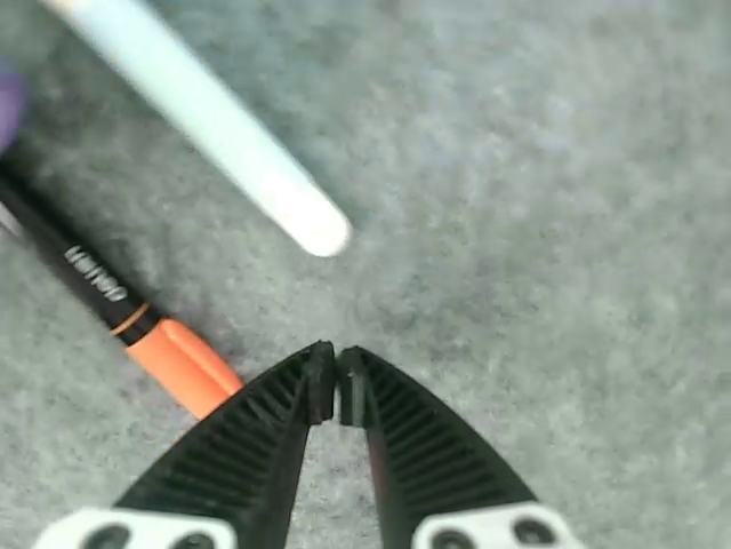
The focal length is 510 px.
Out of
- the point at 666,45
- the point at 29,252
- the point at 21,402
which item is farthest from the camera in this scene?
the point at 21,402

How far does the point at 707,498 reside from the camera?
0.523 feet

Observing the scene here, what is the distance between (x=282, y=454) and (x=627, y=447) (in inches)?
4.24

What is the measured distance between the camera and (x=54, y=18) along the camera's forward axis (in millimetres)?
101

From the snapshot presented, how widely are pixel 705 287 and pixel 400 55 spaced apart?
91 millimetres

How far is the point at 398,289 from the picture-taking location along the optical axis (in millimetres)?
128

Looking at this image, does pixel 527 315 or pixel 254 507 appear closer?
pixel 254 507

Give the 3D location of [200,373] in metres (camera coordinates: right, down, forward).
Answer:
(-0.045, 0.025, 0.131)

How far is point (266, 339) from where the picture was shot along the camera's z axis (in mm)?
136

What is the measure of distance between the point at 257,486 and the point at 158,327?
0.06 meters

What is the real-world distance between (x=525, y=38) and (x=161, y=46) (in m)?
0.07

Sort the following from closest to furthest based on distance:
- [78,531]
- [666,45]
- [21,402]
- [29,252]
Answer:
[78,531] < [666,45] < [29,252] < [21,402]

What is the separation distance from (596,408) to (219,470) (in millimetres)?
104

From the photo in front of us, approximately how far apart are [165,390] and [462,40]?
0.12 metres

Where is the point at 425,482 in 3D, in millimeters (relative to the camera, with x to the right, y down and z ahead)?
(8, 35, 88)

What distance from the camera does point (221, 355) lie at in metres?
0.14

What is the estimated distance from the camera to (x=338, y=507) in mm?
166

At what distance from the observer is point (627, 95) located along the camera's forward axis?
0.347 feet

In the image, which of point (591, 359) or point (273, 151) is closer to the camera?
point (273, 151)

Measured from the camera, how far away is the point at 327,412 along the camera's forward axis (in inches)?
4.64

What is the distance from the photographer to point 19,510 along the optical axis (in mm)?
171

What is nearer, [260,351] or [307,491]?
[260,351]

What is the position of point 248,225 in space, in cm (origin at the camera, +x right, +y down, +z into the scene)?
(-3.0, -1.2, 12.1)
